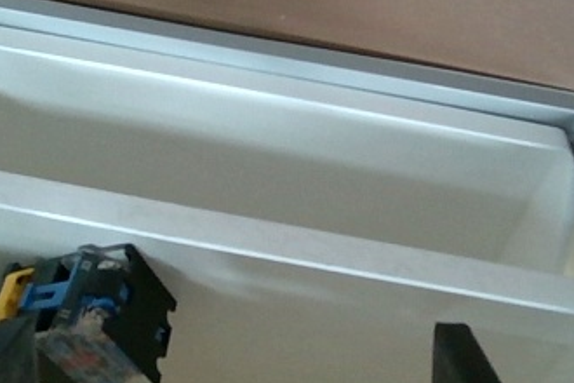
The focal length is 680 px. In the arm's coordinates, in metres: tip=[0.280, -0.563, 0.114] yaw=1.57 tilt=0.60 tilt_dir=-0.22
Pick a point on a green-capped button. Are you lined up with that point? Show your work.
Green-capped button: pixel (63, 315)
Where the gripper would land if it went straight down: (255, 259)
Gap right in the image ≈ -0.053 m
Gap up in the image ≈ -0.014 m
Image right, in the arm's axes = (cos(yaw), sin(yaw)) = (cos(1.57), sin(1.57)) = (0.001, 1.000)
Image up, in the arm's axes = (-sin(yaw), cos(yaw)) = (-1.000, 0.001)
Move = gap right × image right + gap up × image up = -0.053 × (0.001, 1.000) + (-0.014) × (-1.000, 0.001) = (0.014, -0.053) m
Goal = tip + move = (0.280, -0.563) + (0.014, -0.053) = (0.294, -0.616) m
Distance to move = √(0.014² + (-0.053)²) = 0.055 m
Lined up (within 0.02 m)? 0.055 ≥ 0.02, so no
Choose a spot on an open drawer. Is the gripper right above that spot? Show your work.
Open drawer: pixel (237, 54)
Where the gripper would land if it went straight down: (255, 259)
Gap right in the image ≈ -0.019 m
Gap up in the image ≈ 0.014 m
Image right, in the arm's axes = (cos(yaw), sin(yaw)) = (cos(1.57), sin(1.57)) = (0.001, 1.000)
Image up, in the arm's axes = (-sin(yaw), cos(yaw)) = (-1.000, 0.001)
Move = gap right × image right + gap up × image up = -0.019 × (0.001, 1.000) + 0.014 × (-1.000, 0.001) = (-0.014, -0.019) m
Goal = tip + move = (0.280, -0.563) + (-0.014, -0.019) = (0.266, -0.582) m
Distance to move = √((-0.014)² + (-0.019)²) = 0.024 m
Lined up (within 0.02 m)? 0.024 ≥ 0.02, so no
